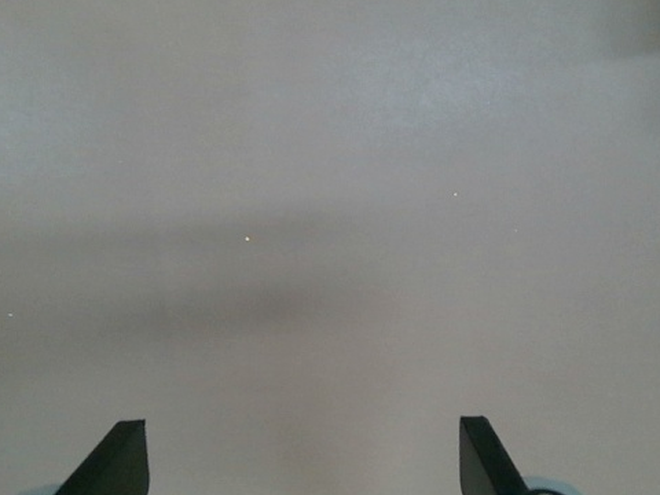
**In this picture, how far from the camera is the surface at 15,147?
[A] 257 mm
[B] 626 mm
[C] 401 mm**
[B] 626 mm

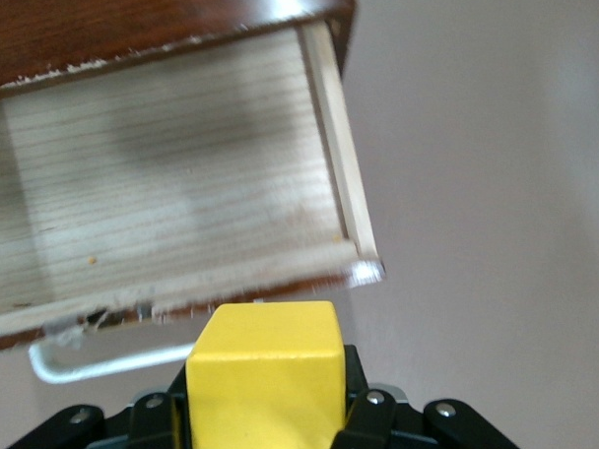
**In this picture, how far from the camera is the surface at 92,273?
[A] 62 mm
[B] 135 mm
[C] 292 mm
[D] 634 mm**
[C] 292 mm

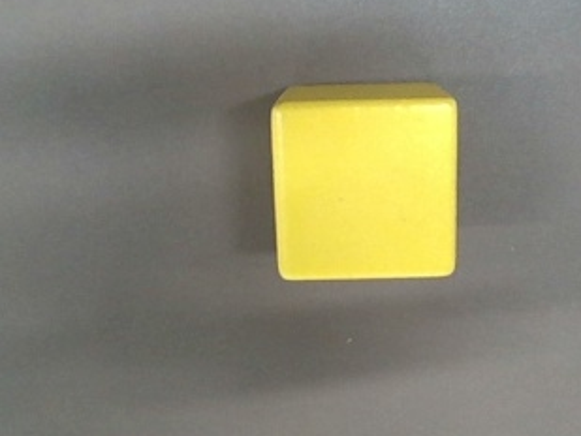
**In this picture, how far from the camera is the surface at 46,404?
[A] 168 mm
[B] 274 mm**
[B] 274 mm

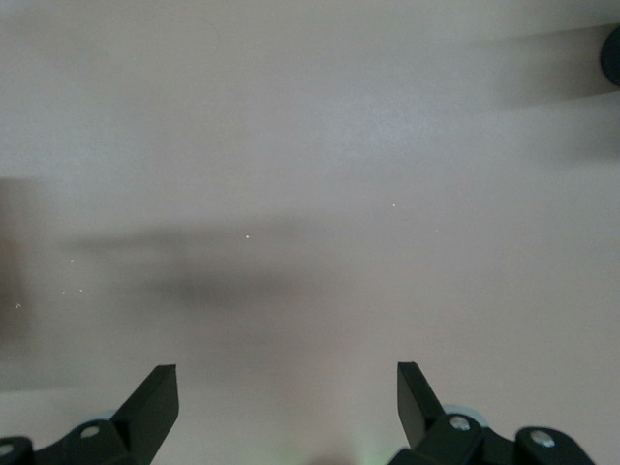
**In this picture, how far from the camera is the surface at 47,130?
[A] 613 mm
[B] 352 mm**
[A] 613 mm

